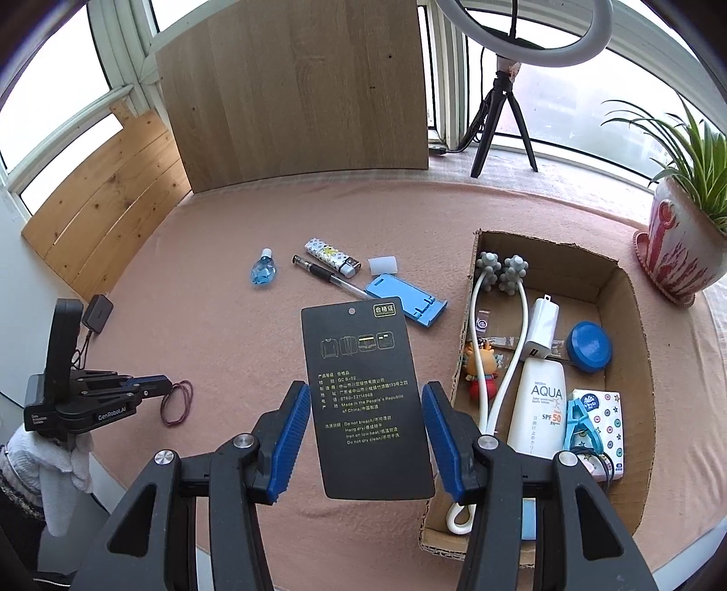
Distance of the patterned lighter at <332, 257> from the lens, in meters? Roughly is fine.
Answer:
0.32m.
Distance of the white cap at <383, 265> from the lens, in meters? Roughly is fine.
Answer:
0.30m.
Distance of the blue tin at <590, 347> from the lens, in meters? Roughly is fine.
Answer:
0.20m.
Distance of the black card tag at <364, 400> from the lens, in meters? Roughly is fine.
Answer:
0.12m.
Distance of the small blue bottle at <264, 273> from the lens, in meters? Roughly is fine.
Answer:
0.32m.
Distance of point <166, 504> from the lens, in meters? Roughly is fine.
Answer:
0.04m.
